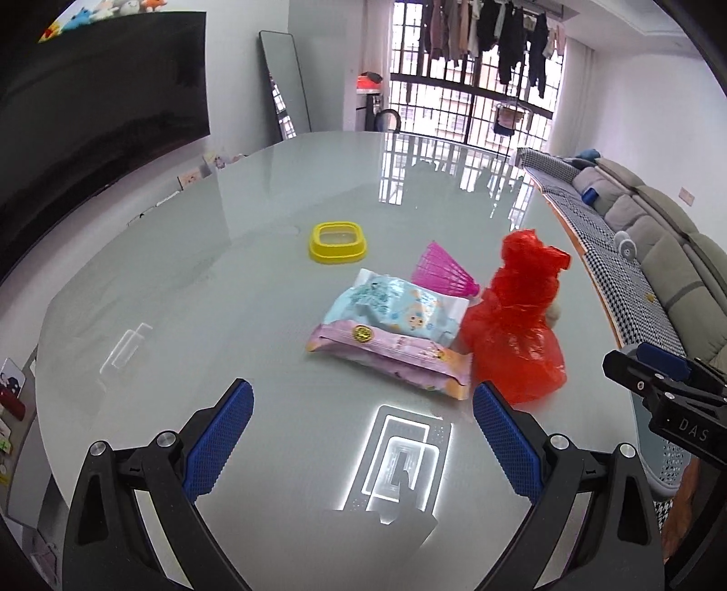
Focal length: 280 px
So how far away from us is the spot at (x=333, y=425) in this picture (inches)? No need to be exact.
Close to 7 inches.
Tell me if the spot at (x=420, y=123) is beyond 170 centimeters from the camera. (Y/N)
Y
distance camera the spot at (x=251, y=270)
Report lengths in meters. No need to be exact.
0.31 meters or so.
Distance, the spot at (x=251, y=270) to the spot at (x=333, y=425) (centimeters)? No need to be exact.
Approximately 21 centimeters.
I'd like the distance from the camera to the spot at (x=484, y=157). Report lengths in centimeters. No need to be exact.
Around 83 centimeters.
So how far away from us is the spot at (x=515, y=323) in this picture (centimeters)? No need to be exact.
Roughly 18 centimeters from the viewpoint.
